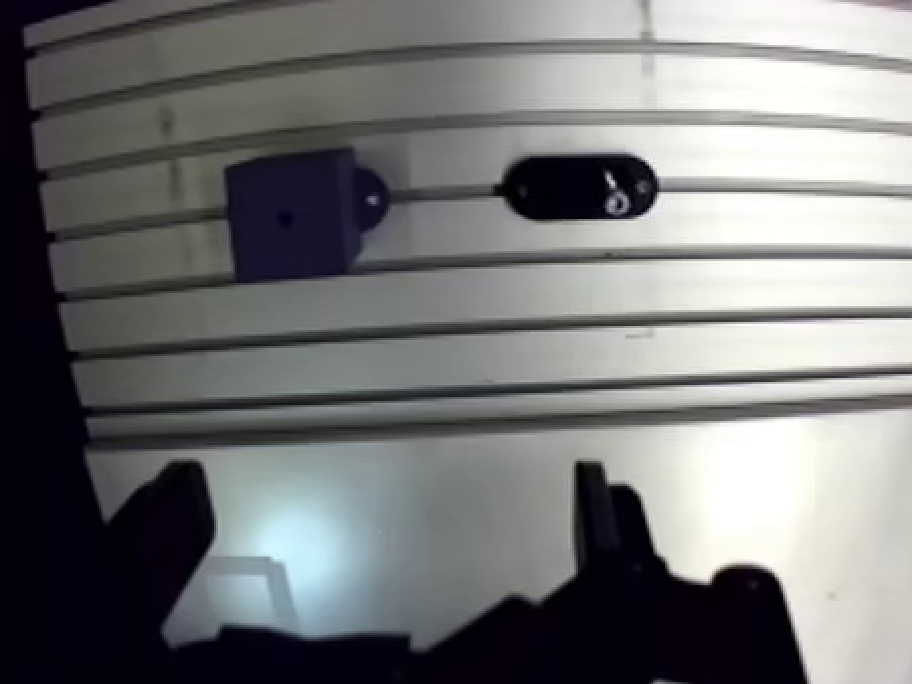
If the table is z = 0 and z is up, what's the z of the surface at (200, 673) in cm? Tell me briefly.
It's 45.8 centimeters up.
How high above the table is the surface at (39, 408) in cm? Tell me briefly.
It's 2.4 centimeters up.
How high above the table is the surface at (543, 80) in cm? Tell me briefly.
Its height is 0.0 centimeters.
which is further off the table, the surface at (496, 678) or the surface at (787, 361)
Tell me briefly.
The surface at (496, 678) is higher.
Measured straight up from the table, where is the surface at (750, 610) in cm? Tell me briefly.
Its height is 44.3 centimeters.
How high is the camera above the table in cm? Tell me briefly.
The camera is at 53.4 centimeters.
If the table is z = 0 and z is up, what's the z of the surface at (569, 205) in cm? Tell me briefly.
It's 1.6 centimeters up.
